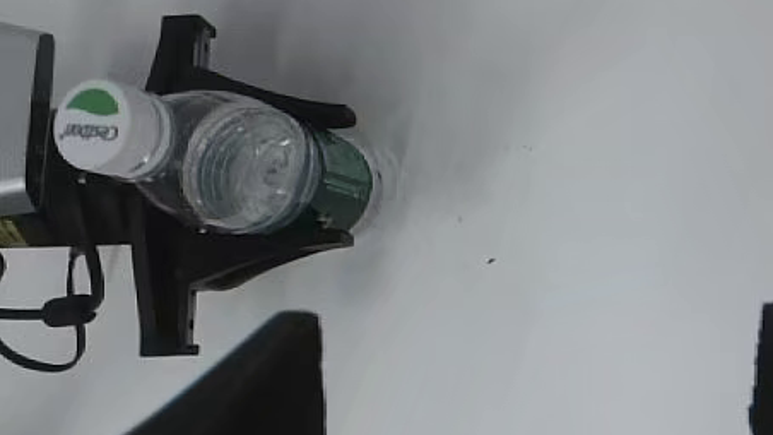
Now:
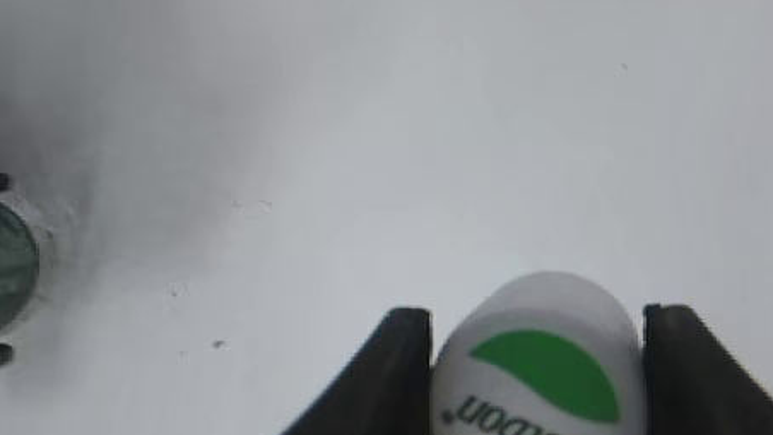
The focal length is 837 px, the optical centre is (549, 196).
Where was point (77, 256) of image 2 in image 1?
[395, 191]
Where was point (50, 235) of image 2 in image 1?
[379, 175]
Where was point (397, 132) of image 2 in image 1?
[626, 87]
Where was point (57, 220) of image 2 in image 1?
[383, 164]
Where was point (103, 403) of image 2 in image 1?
[407, 303]
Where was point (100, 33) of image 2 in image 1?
[417, 29]
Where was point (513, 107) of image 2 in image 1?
[720, 61]
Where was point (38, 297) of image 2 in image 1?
[369, 215]
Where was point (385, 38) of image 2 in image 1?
[617, 15]
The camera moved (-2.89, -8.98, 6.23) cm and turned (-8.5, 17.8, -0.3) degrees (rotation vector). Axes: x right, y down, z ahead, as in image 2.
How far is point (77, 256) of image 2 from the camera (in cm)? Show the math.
In image 1: (395, 191)
Lens distortion: small
Corrected for the turn = (395, 191) rotated by (8.5, -17.8, 0.3) degrees = (95, 55)
Shift in y = 55 − 256 = -201 px
Pixels from centre = 55 − 196 = -141 px
Depth = (focal length × move down − pixels from centre × move ahead) / shift = (837 × (-8.98) − (-141) × 6.23) / (-201) = (-7516.26 − (-878.43)) / (-201) = -6637.83 / (-201) = 33.0 cm
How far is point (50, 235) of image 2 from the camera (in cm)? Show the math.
In image 1: (379, 175)
Lens distortion: small
Corrected for the turn = (379, 175) rotated by (8.5, -17.8, 0.3) degrees = (74, 36)
Shift in y = 36 − 235 = -199 px
Pixels from centre = 36 − 196 = -160 px
Depth = (focal length × move down − pixels from centre × move ahead) / shift = (837 × (-8.98) − (-160) × 6.23) / (-199) = (-7516.26 − (-996.8)) / (-199) = -6519.46 / (-199) = 32.8 cm
